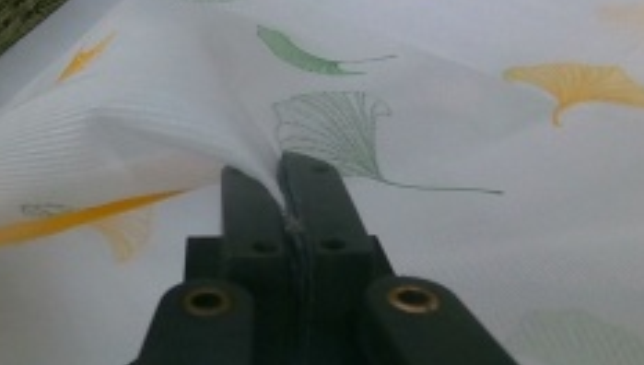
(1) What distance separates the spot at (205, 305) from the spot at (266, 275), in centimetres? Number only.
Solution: 1.1
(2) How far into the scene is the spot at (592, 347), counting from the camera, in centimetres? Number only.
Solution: 22.4
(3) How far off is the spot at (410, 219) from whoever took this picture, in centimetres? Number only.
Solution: 25.2
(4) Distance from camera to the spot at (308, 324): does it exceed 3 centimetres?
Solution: yes
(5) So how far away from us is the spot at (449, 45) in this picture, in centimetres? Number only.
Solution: 29.8
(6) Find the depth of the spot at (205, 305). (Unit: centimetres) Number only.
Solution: 7.2
